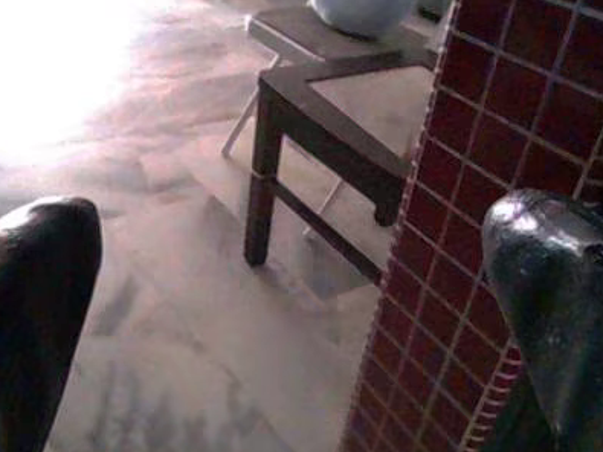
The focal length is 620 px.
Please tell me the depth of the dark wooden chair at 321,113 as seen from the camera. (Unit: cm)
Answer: Estimated at 91.3 cm.
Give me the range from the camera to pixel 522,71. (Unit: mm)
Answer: Approximately 426 mm.
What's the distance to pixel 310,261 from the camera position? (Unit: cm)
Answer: Looks like 123.0 cm.
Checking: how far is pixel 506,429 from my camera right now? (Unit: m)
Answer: Roughly 0.616 m from the viewpoint.
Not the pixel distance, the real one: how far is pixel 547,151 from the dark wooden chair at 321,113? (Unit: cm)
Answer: Straight line: 51.4 cm.
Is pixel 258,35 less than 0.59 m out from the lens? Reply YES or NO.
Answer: NO
